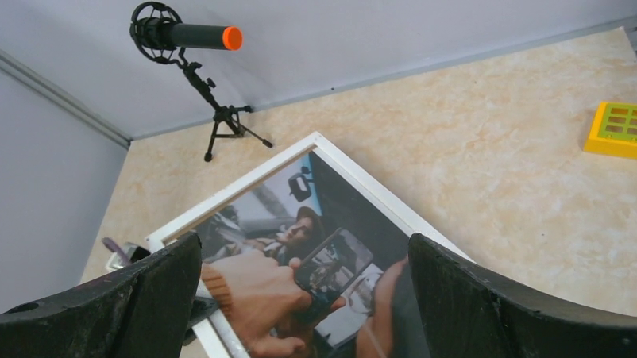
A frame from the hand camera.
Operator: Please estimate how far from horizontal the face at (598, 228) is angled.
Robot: About 0 degrees
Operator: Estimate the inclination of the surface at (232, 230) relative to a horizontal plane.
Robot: About 14 degrees
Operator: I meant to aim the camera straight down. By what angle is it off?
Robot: About 37 degrees
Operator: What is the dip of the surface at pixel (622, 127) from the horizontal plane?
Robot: About 2 degrees
